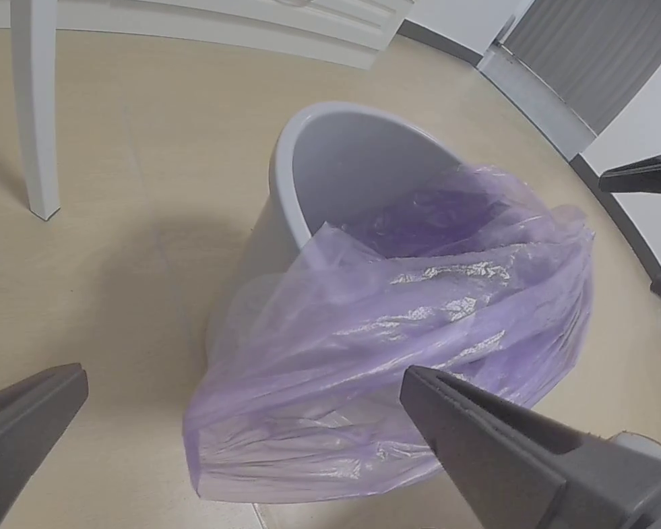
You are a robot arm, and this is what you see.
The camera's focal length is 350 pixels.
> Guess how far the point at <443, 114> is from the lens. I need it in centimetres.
115.8 cm
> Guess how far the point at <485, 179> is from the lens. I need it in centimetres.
29.3 cm
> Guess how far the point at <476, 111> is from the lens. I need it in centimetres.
144.8 cm
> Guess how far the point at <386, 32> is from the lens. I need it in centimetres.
90.3 cm
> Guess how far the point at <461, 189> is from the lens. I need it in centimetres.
29.6 cm
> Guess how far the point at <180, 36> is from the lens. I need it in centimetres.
61.1 cm
